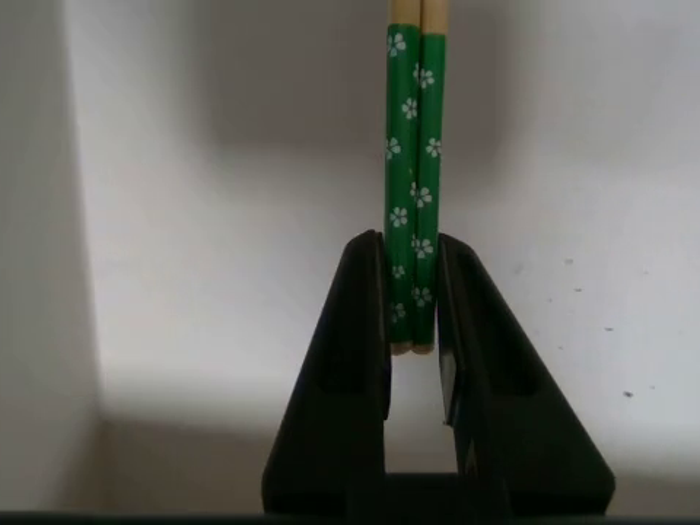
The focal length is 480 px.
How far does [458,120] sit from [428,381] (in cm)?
9.9

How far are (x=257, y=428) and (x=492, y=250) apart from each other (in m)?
0.121

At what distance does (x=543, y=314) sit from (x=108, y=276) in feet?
0.536

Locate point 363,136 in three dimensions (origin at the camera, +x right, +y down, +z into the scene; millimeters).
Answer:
(5, -42, 160)

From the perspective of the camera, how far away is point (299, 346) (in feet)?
0.617

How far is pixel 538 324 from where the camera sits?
0.177 metres

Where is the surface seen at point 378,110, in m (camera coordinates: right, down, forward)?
(0.009, -0.050, 0.156)

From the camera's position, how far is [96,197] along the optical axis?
17.2 cm

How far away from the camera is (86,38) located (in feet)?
0.499

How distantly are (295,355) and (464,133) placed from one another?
10.5cm

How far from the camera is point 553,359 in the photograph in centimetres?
18.1

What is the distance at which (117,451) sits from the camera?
0.694ft

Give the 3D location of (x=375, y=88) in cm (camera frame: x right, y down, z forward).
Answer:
(0.8, -5.6, 15.4)

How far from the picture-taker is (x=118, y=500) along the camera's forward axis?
0.728ft

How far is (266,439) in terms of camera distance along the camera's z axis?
0.669ft

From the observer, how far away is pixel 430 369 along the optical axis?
0.184 metres
